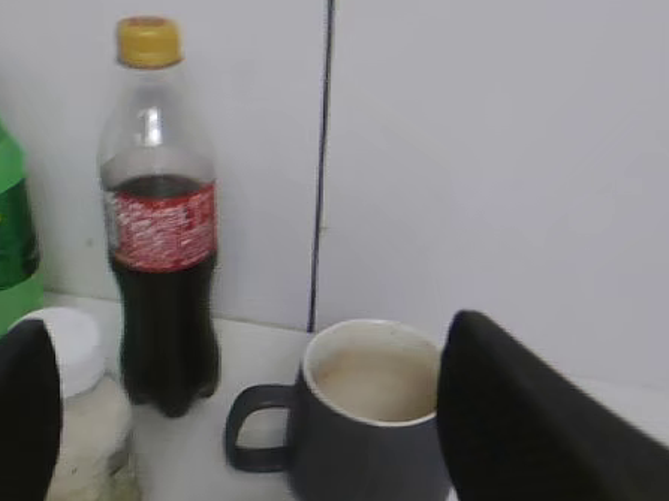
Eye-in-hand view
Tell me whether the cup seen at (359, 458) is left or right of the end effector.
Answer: Right.
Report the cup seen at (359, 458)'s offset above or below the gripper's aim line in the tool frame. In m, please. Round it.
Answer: Down by 0.17 m.
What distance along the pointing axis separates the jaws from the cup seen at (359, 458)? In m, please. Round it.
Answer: Roughly 0.16 m.
